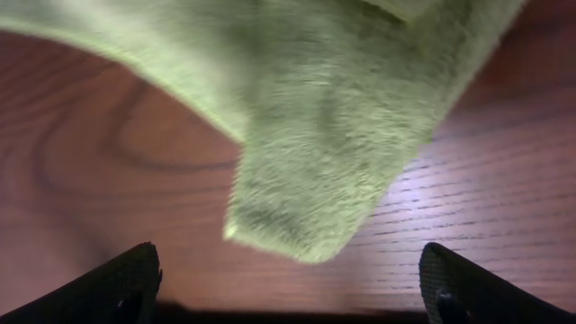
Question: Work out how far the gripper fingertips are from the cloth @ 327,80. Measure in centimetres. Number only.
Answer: 7

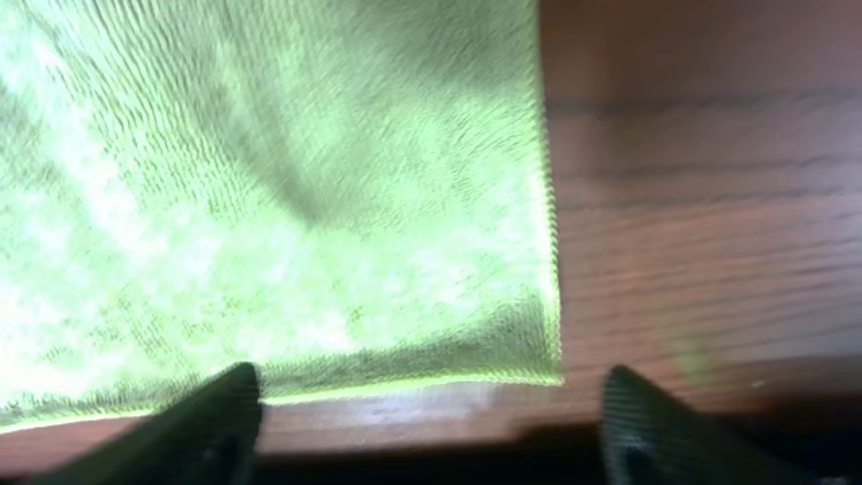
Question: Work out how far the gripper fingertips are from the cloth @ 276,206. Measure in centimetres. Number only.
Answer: 7

